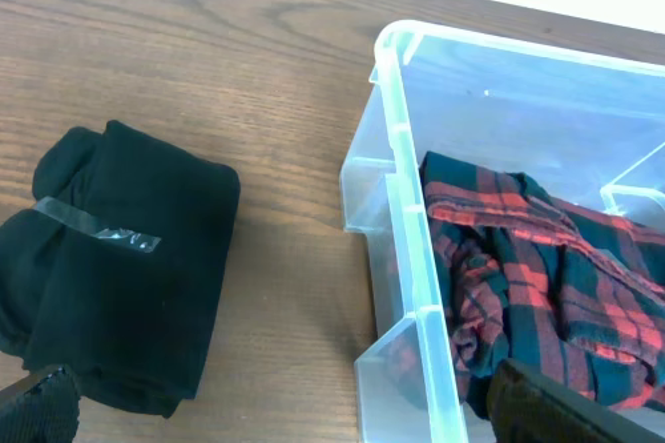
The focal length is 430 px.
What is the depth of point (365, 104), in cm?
42.5
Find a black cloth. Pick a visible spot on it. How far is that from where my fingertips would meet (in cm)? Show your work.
Where the fingertips would meet: at (270, 383), depth ≈ 9.5 cm
Black cloth: at (87, 303), depth ≈ 24.3 cm
Ahead = object depth - fingertip depth = 24.3 - 9.5 = 14.8 cm
Right of the fingertips ≈ -10.5 cm
Down from the fingertips ≈ 0.7 cm
Total distance = √(ahead² + right² + down²) = √(14.8² + (-10.5)² + 0.7²) = 18.2 cm
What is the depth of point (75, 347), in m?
0.23
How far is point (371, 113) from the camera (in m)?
0.30
